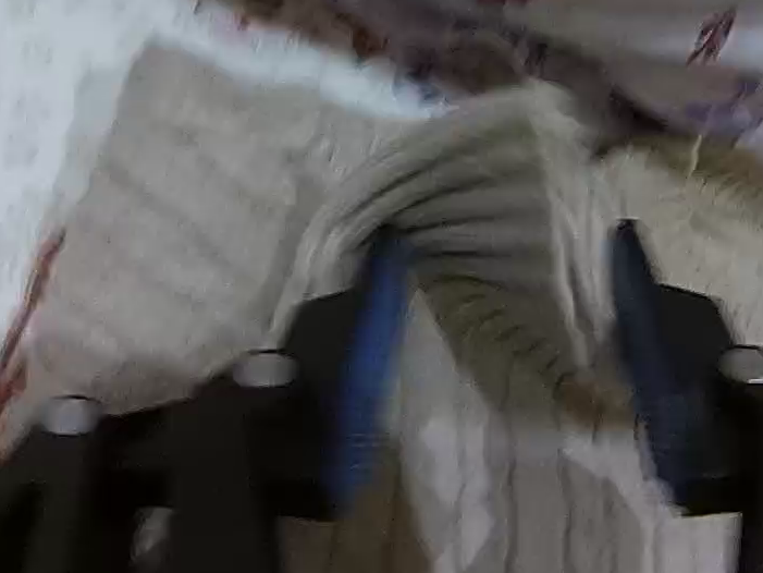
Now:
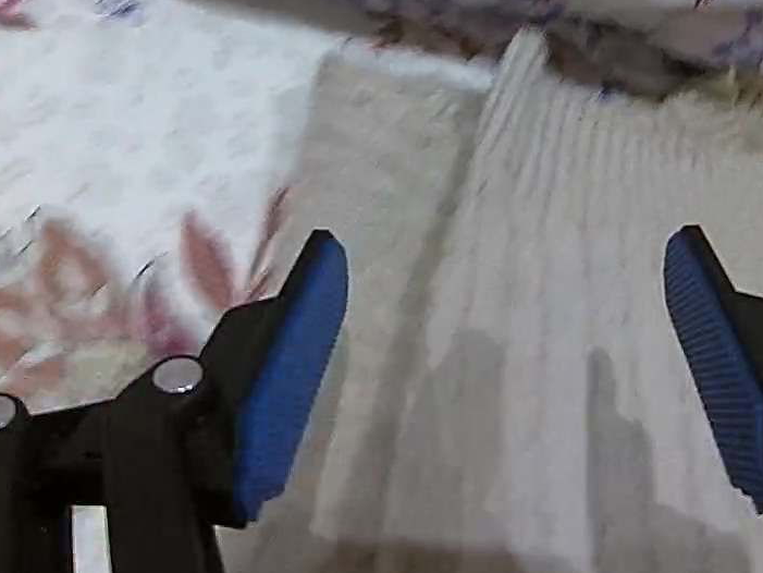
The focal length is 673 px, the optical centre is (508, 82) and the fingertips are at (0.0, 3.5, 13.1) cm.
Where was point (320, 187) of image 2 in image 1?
[103, 262]
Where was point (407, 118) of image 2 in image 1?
[252, 165]
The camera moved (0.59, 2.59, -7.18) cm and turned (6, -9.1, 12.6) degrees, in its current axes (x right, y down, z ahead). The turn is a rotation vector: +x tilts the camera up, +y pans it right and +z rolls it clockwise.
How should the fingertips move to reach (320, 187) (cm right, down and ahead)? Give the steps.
Same point in image 1: (103, 262)
Lens distortion: too large to triangulate
Estimated depth ~ 18.2 cm
Right of the camera ~ -5.3 cm
Down from the camera ~ 2.9 cm
Offset = (right, down, depth) - fingertips = (-5.3, 2.9, 18.2) - (0.0, 3.5, 13.1) = (-5.3, -0.6, 5.1) cm
Would closing now pinch that exact spot? no
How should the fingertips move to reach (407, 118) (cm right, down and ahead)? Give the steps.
Same point in image 1: (252, 165)
Lens distortion: noticeable, but triangulation still works here
Without the rotation = (252, 165) rotated by (-6, 9.1, -12.6) degrees = (394, 274)
Shift in y = 274 - 118 = 156 px
Pixels from centre = 274 - 82 = 192 px
Depth = (focal length * move down - pixels from centre * move ahead) / shift = (673 * 2.59 - 192 * (-7.18)) / 156 = (1743.07 - (-1378.56)) / 156 = 3121.63 / 156 = 20.0 cm
Right of the camera = (x - centre x) * depth / focal length = (407 - 508) * 20.0 / 673 = -3.0 cm
Down from the camera = (y - centre y) * depth / focal length = (118 - 82) * 20.0 / 673 = 1.1 cm
Offset = (right, down, depth) - fingertips = (-3.0, 1.1, 20.0) - (0.0, 3.5, 13.1) = (-3.0, -2.4, 6.9) cm
Would closing now pinch that exact spot? no
